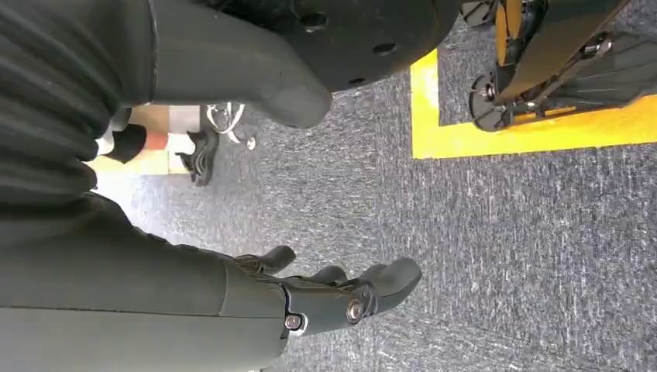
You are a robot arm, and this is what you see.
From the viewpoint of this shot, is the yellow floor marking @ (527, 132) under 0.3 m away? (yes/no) no
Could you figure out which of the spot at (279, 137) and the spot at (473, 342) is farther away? spot at (279, 137)
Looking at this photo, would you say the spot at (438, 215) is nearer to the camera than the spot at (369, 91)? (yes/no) yes
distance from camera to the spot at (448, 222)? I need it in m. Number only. 0.641
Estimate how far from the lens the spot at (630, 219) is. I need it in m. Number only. 0.448
